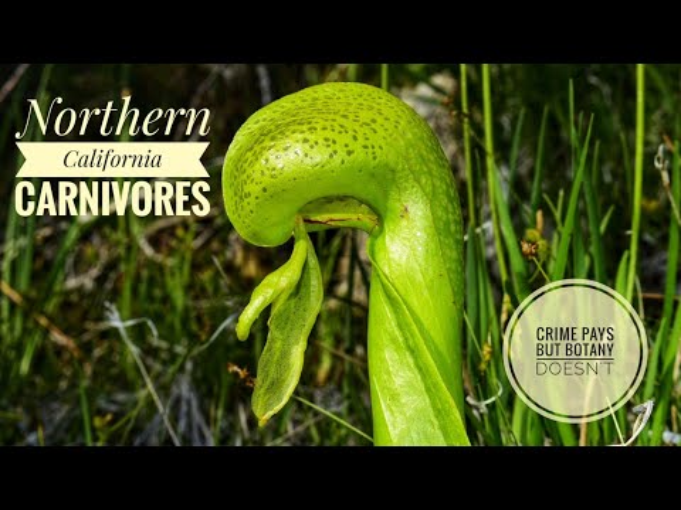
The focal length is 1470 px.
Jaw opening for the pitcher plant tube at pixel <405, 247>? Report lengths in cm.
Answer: 6.4cm
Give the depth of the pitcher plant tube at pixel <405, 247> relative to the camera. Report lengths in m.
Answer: 0.397m
